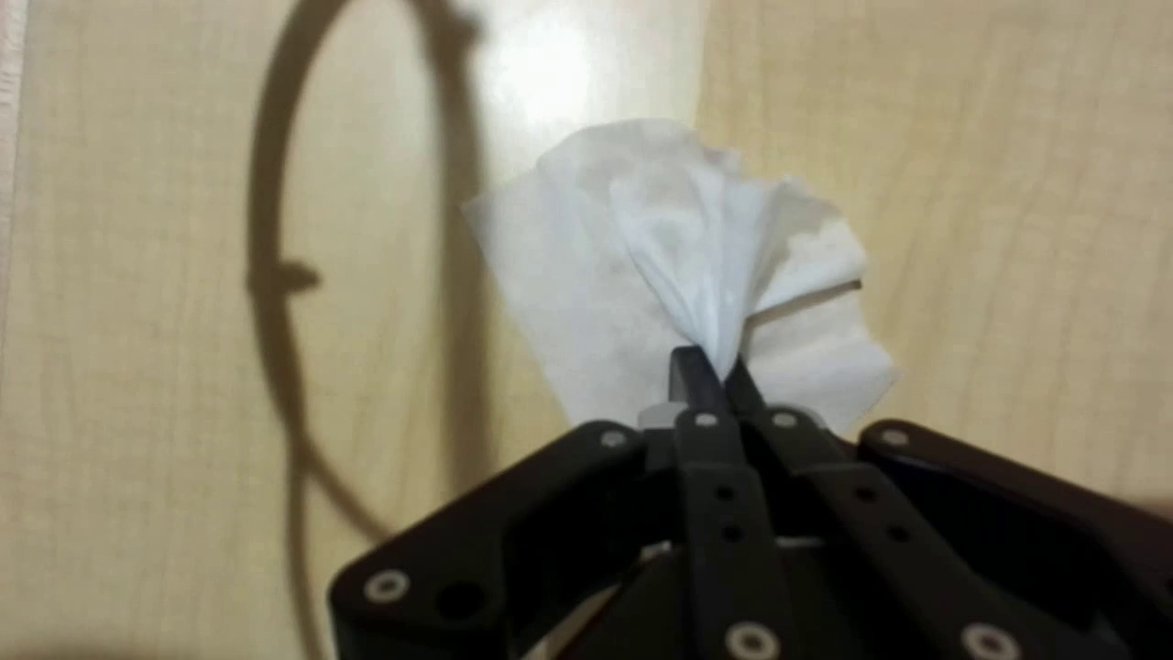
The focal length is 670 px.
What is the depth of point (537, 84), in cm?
17.5
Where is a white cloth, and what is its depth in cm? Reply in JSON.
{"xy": [586, 284], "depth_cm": 17.2}
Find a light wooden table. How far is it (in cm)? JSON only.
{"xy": [1026, 229], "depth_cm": 16.5}
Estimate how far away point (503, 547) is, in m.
0.093
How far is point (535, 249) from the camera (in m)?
0.175
